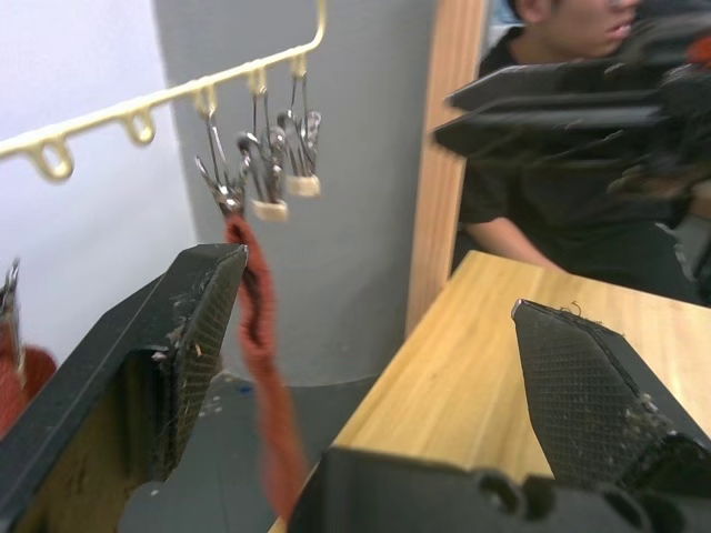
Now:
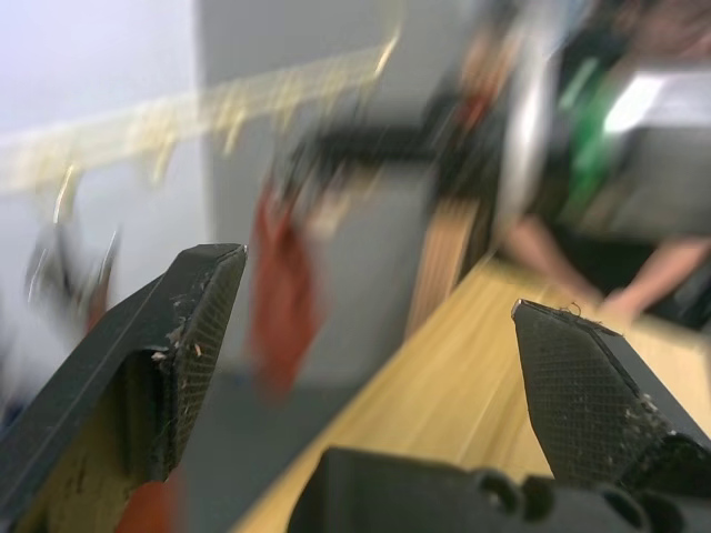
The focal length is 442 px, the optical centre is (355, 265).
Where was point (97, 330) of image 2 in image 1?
on the gripper
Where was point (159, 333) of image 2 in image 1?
on the gripper
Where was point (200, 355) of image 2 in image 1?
on the gripper
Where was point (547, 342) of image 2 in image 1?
on the gripper
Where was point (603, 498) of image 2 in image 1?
on the gripper
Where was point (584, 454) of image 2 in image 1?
on the gripper
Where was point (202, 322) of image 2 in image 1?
on the gripper
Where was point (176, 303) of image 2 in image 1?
on the gripper
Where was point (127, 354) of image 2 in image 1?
on the gripper
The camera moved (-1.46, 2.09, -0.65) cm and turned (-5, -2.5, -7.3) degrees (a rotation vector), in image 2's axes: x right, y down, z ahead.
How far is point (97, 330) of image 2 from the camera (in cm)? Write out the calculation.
Same point in image 1: it moves with the camera, so can't triangulate
Estimated depth: about 6.7 cm
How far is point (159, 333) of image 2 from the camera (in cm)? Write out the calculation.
Same point in image 1: it moves with the camera, so can't triangulate
Estimated depth: about 6.6 cm
